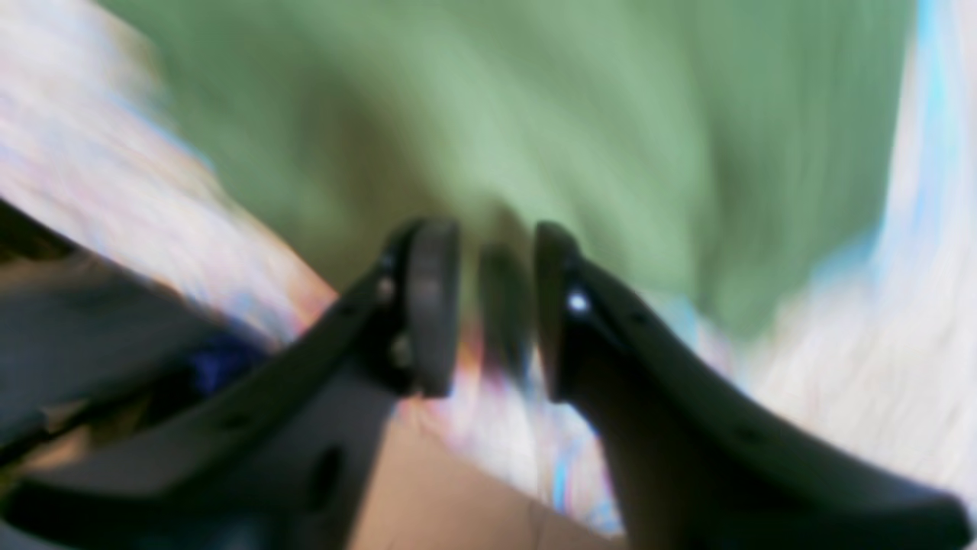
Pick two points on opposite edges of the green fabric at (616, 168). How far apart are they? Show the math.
Real size ≈ 25.8 cm
Endpoints: (217, 168), (886, 168)
Size in the image = 886 - 217 = 669 px
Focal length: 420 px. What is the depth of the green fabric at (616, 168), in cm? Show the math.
Distance = focal length * real size / size in the image = 420 * 25.8 / 669 = 16.2 cm
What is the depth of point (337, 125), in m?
0.17
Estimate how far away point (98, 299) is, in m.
0.30
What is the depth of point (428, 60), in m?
0.16
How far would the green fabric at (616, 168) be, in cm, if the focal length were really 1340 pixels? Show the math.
Distance = focal length * real size / size in the image = 1340 * 25.8 / 669 = 51.7 cm
